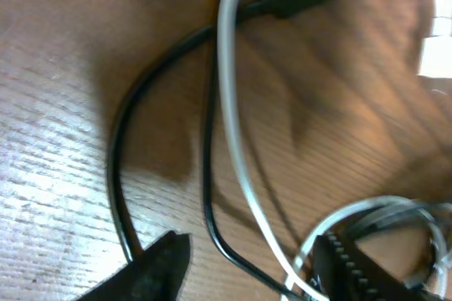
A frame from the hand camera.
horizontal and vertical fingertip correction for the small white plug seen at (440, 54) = Right by 100 mm; up by 55 mm.
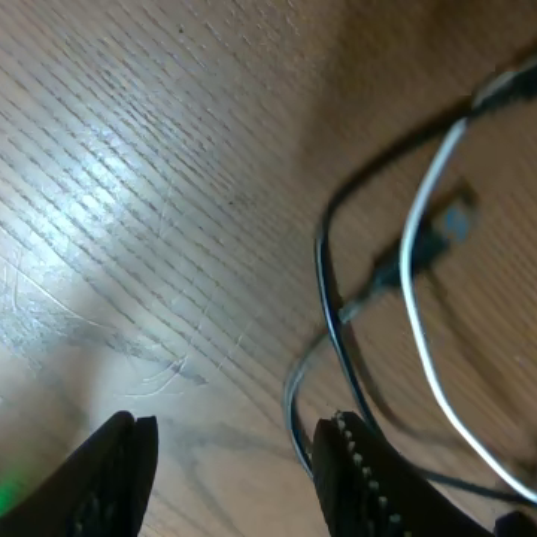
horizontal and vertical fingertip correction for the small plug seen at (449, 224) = Right by 79 mm; up by 9 mm.
